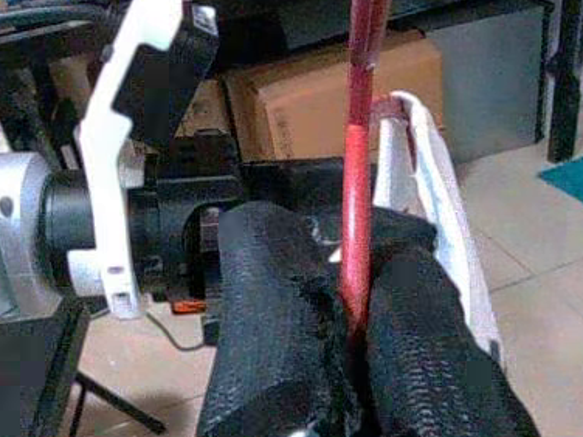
How far from the camera would you say the surface at (363, 361) is? Use centimeters.
Answer: 7.1 cm
depth check: the surface at (34, 169) beyond the surface at (230, 324)? True or false?
Answer: true
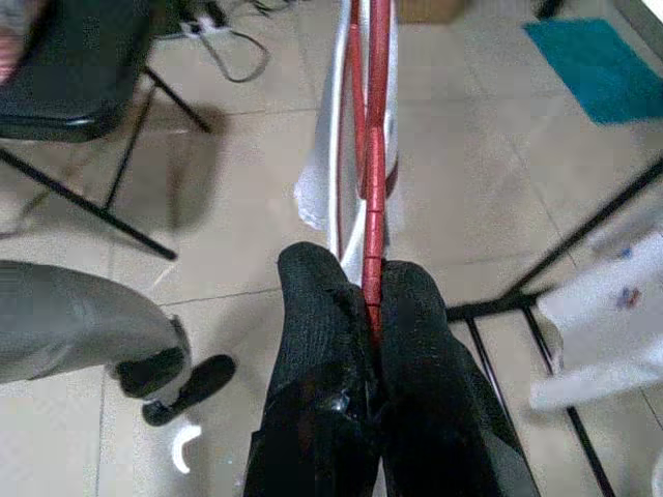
How far from the camera would you say the surface at (194, 250) is? Use centimeters.
Answer: 98.2 cm
depth check: the surface at (125, 298) beyond the surface at (149, 450)? True or false?
Answer: false
